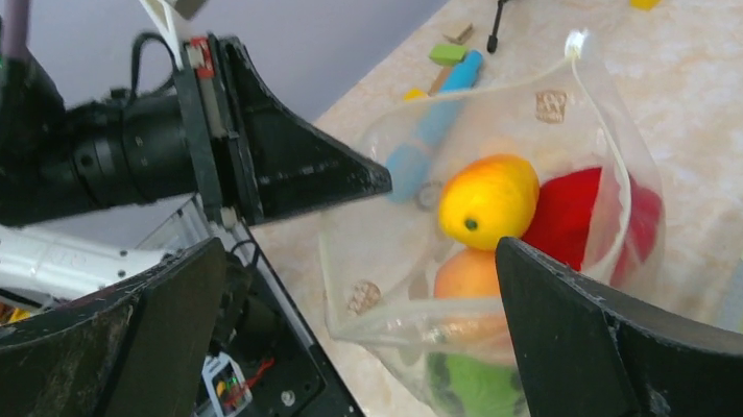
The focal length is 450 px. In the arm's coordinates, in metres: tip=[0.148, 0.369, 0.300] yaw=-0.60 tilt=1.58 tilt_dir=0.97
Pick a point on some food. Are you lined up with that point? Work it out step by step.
Food: at (490, 194)
Spot straight below the gripper: below the image
Offset right in the image ≈ 0.035 m
Offset up in the image ≈ 0.076 m
Image right, in the arm's axes = (cos(yaw), sin(yaw)) = (cos(-0.60), sin(-0.60)) = (0.825, -0.565)
Image up, in the arm's axes = (-sin(yaw), cos(yaw)) = (0.565, 0.825)
Move = offset right × image right + offset up × image up = 0.035 × (0.825, -0.565) + 0.076 × (0.565, 0.825) = (0.072, 0.043) m
New position = tip + move = (0.148, 0.369) + (0.072, 0.043) = (0.220, 0.412) m
Distance to move = √(0.072² + 0.043²) = 0.084 m
Lined up (within 0.02 m)? 0.084 ≥ 0.02, so no
